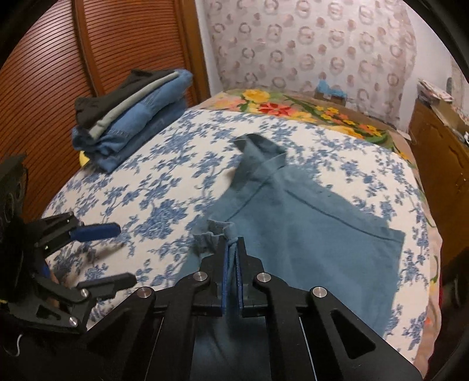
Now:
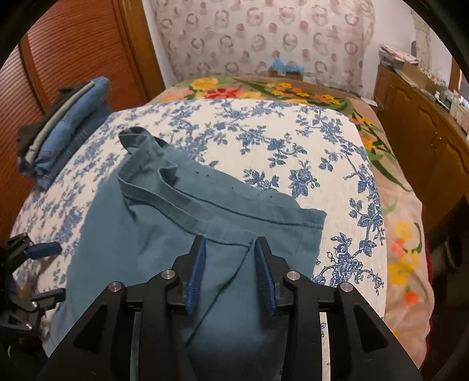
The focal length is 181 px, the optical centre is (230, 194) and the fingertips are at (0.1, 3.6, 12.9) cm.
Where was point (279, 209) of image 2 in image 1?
[382, 229]
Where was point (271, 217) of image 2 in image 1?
[378, 233]
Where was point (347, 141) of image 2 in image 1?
[408, 183]
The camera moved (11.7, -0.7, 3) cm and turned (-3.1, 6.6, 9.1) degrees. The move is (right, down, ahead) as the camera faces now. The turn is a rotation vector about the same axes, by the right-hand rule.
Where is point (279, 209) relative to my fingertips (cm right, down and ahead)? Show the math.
Same point in image 1: (382, 229)
Lens distortion: too large to triangulate
Estimated depth ≈ 13.6 cm
Right of the camera = (x − centre x) × depth ÷ focal length = (279 − 230) × 13.6 ÷ 181 = 3.7 cm
Down from the camera = (y − centre y) × depth ÷ focal length = (209 − 194) × 13.6 ÷ 181 = 1.1 cm
From the fingertips = (right, down, depth) − fingertips = (3.7, 1.1, 13.6) − (0.1, 3.6, 12.9) = (3.6, -2.5, 0.7) cm
Between the fingers? no
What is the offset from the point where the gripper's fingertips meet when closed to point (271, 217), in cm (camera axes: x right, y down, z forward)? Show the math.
Same point in image 1: (378, 233)
Lens distortion: too large to triangulate
Estimated depth ≈ 13.5 cm
Right of the camera = (x − centre x) × depth ÷ focal length = (271 − 230) × 13.5 ÷ 181 = 3.1 cm
Down from the camera = (y − centre y) × depth ÷ focal length = (217 − 194) × 13.5 ÷ 181 = 1.7 cm
From the fingertips = (right, down, depth) − fingertips = (3.1, 1.7, 13.5) − (0.1, 3.6, 12.9) = (3.0, -1.9, 0.6) cm
Between the fingers? maybe
